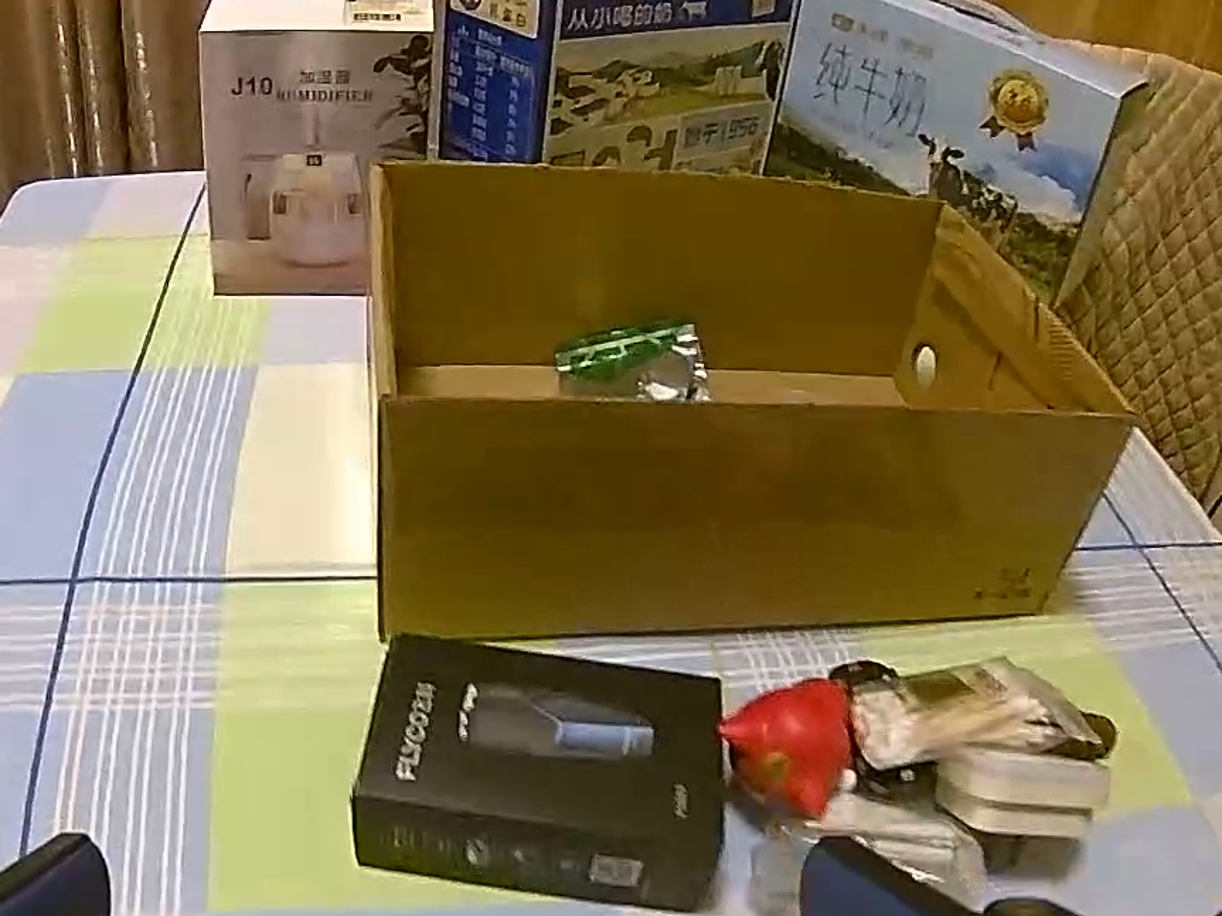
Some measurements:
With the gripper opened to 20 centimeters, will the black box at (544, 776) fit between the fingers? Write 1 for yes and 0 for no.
1
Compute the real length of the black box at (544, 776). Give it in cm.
12.7 centimeters.
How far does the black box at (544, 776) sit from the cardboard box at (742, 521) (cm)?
14.0 centimeters.
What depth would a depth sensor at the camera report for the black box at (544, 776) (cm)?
35.8 centimeters.
